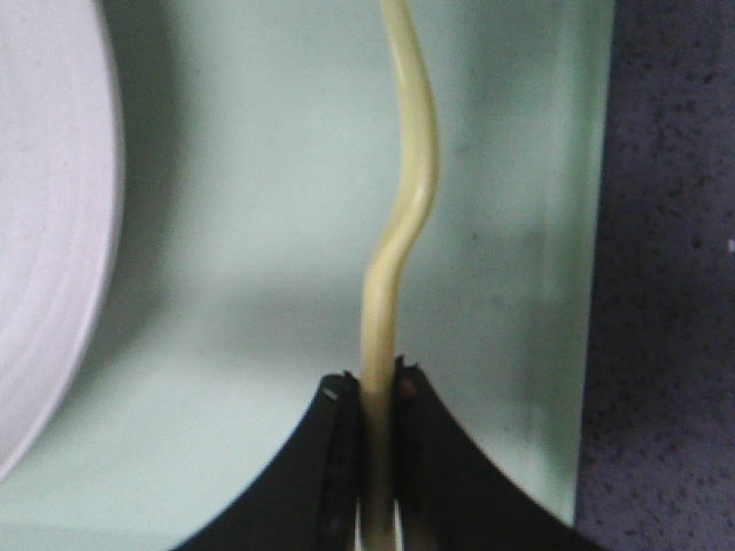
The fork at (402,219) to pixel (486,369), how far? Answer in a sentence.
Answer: The direct distance between the fork at (402,219) and pixel (486,369) works out to 5.4 centimetres.
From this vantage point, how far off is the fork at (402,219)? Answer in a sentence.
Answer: The fork at (402,219) lies at roughly 12.4 centimetres from the camera.
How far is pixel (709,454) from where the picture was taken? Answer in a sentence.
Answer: Looking through the camera, pixel (709,454) is about 15.5 centimetres away.
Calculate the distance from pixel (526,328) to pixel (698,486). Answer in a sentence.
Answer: A string stretched from pixel (526,328) to pixel (698,486) would measure 6.6 centimetres.
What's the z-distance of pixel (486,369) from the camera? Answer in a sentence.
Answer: In this image, the depth of pixel (486,369) is roughly 15.3 centimetres.
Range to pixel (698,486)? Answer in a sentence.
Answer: In camera coordinates, pixel (698,486) has a depth of 15.7 centimetres.
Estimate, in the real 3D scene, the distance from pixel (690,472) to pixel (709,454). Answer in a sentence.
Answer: The distance separating pixel (690,472) and pixel (709,454) is roughly 0.7 centimetres.
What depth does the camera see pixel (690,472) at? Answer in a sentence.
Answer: The distance from the camera to pixel (690,472) is 15.6 centimetres.
